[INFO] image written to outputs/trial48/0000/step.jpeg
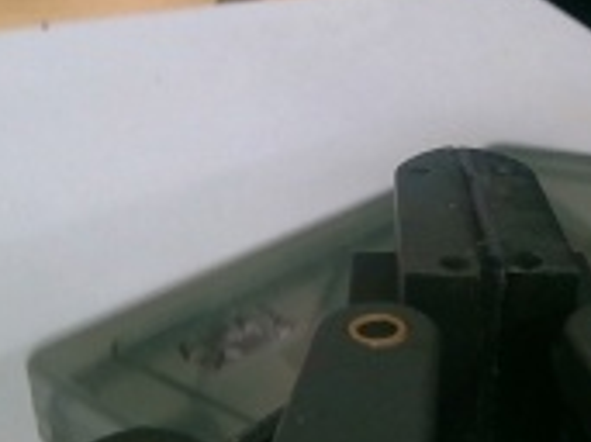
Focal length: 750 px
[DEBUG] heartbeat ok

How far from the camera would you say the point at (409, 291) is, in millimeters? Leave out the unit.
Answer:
81
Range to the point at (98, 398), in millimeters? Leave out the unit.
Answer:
170
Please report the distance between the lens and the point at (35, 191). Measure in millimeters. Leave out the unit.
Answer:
266
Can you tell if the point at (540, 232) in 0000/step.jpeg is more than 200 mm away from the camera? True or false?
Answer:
false
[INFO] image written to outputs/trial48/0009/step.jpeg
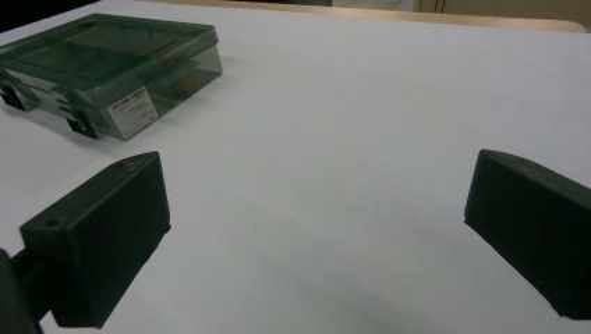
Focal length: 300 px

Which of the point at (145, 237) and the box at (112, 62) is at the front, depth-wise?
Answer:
point at (145, 237)
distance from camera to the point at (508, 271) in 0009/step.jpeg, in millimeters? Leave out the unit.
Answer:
130
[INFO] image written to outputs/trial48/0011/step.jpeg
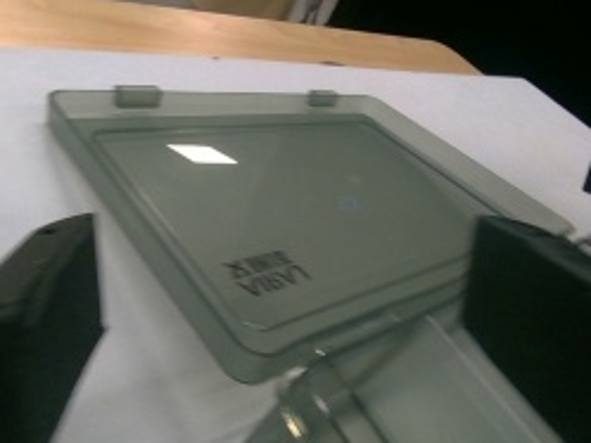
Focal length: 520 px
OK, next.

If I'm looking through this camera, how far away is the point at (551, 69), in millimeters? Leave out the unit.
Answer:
1005
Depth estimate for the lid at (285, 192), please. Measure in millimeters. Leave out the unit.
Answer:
225
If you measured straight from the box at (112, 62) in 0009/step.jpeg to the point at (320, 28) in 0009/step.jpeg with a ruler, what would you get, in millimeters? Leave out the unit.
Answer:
242
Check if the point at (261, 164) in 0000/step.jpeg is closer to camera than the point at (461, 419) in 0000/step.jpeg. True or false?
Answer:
false
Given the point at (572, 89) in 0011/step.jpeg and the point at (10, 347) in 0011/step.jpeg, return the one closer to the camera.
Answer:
point at (10, 347) in 0011/step.jpeg
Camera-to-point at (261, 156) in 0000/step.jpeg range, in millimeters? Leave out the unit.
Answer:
318
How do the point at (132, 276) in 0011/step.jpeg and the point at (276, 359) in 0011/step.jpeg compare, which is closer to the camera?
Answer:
point at (276, 359) in 0011/step.jpeg
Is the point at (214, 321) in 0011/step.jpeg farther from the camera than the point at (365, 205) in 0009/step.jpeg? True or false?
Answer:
false
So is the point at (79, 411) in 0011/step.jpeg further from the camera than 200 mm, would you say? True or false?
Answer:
false
